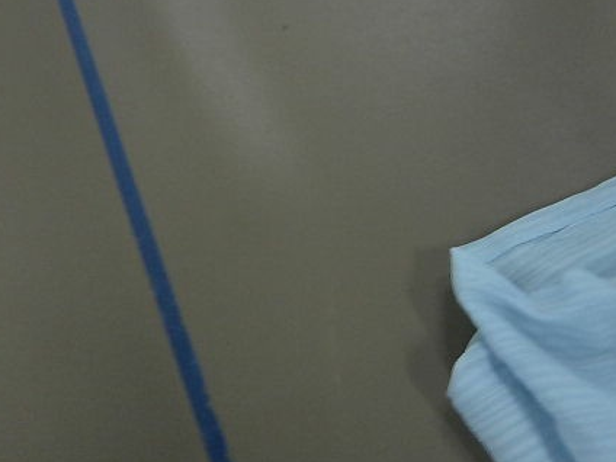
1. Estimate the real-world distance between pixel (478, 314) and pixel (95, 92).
25.3 cm
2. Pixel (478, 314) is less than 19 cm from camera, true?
no
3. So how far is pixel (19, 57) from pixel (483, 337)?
31.9 cm
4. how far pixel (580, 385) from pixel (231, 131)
22.2 cm
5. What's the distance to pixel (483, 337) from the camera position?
32.5 cm
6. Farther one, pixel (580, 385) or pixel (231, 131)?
pixel (231, 131)
